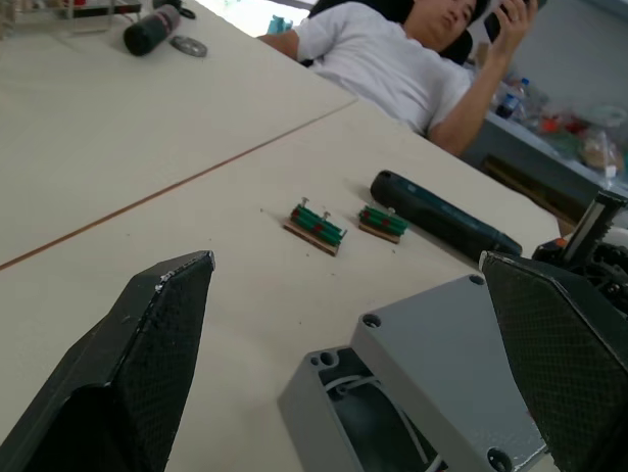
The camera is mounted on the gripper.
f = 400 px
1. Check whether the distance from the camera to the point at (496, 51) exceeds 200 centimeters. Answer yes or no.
No
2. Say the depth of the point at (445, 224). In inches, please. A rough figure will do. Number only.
16
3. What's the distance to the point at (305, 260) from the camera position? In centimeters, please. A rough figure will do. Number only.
31
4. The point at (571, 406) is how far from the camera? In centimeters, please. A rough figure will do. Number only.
7
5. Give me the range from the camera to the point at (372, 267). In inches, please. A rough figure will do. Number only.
13
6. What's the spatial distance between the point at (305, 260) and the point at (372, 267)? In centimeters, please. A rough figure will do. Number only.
6
